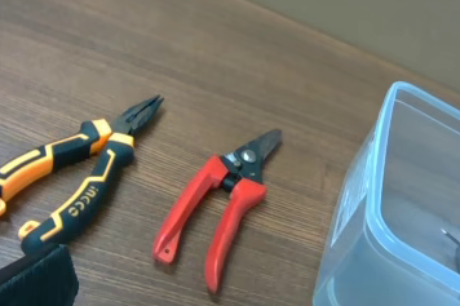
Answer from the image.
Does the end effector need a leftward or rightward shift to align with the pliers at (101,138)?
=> left
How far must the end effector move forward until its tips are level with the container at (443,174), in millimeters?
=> 234 millimeters
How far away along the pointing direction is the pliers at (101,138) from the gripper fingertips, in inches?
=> 7.1 inches
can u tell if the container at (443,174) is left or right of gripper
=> right
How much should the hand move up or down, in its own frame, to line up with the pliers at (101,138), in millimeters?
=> down by 69 millimeters
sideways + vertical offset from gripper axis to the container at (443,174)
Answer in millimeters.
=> right by 146 millimeters and down by 134 millimeters
